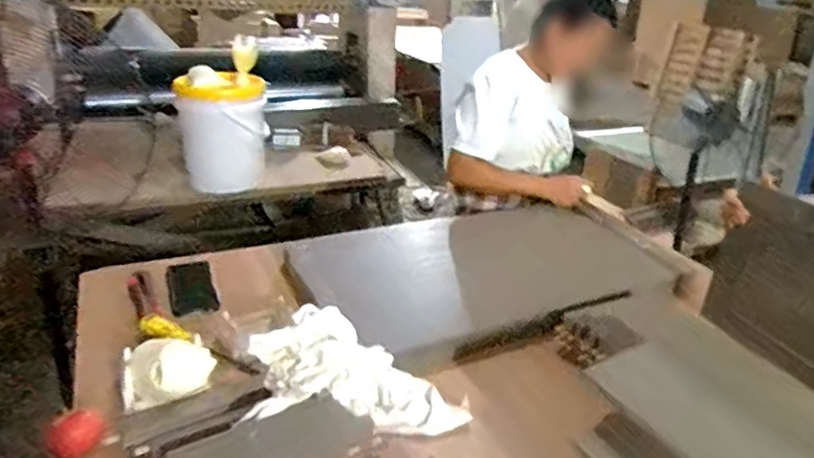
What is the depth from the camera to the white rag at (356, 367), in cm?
84.7
